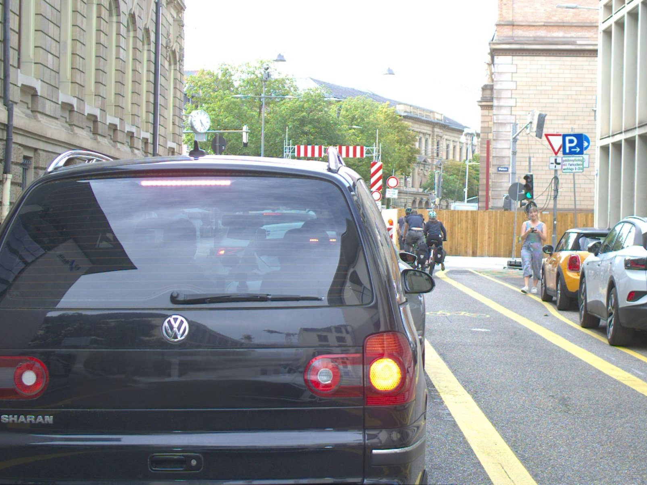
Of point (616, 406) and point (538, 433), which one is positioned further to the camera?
point (616, 406)

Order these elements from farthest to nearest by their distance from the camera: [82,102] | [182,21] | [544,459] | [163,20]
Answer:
[182,21] → [163,20] → [82,102] → [544,459]

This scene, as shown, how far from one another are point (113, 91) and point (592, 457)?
29.2m

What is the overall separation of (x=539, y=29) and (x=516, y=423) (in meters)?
55.6

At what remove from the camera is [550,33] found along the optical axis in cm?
6414

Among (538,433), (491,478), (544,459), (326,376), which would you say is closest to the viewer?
(326,376)

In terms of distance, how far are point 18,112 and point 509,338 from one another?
11.8 m

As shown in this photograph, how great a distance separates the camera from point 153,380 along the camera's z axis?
4.74m

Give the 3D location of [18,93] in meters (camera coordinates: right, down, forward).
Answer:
(-5.63, -2.73, 25.66)

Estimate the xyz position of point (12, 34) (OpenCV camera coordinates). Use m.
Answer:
(-5.72, -3.82, 25.57)

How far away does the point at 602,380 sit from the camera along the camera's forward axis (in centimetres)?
1347

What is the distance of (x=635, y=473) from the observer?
334 inches

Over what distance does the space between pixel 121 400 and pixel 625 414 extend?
7.03m

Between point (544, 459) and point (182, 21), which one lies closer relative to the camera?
point (544, 459)

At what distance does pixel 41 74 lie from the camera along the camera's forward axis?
29.1 m

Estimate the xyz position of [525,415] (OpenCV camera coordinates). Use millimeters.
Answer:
(1580, 1342, 10797)

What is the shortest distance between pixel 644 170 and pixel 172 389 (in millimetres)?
37304

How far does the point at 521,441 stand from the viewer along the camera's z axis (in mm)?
9450

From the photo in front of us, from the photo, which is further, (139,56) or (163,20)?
(163,20)

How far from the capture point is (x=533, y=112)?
64113 mm

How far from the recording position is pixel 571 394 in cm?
1221

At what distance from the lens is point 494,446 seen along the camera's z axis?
9.23 m

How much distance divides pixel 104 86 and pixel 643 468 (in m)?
29.4
